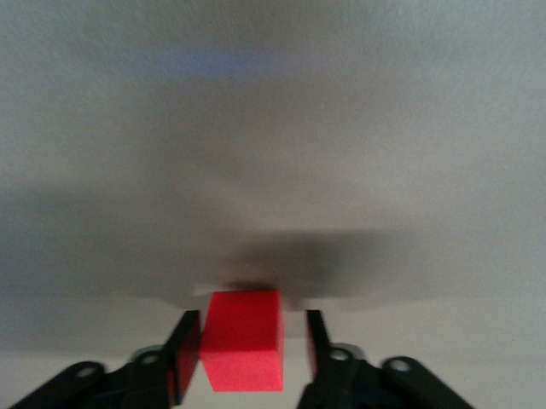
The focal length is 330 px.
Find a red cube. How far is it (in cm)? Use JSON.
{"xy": [241, 348], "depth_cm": 13.7}
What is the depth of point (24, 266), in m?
0.167
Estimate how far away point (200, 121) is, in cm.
12.0
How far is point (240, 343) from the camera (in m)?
0.140
